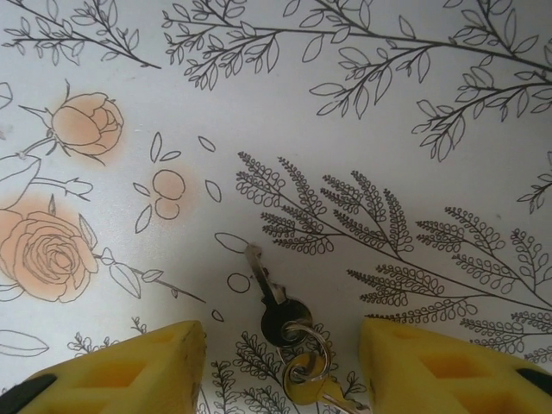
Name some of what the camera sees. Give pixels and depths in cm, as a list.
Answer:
- key [264, 285]: 9.1 cm
- tabletop [431, 129]: 8.2 cm

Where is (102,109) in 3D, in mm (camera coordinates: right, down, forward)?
(-45, -25, 86)

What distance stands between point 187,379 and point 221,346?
0.67 inches

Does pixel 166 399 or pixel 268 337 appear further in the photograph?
pixel 268 337

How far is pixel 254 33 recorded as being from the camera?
0.264 ft

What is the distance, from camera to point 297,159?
3.34 inches

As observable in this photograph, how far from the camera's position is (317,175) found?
85mm

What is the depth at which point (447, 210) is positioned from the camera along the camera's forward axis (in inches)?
3.33

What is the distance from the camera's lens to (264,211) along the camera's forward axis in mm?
88

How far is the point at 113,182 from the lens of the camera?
89mm

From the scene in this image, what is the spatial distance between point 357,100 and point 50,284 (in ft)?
0.32

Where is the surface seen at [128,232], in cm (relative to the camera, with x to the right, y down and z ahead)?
(-4.1, 0.7, 9.1)

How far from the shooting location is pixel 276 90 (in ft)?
0.27

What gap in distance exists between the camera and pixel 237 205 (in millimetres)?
88

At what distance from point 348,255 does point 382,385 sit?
0.03 m

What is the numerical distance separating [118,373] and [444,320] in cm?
8.1
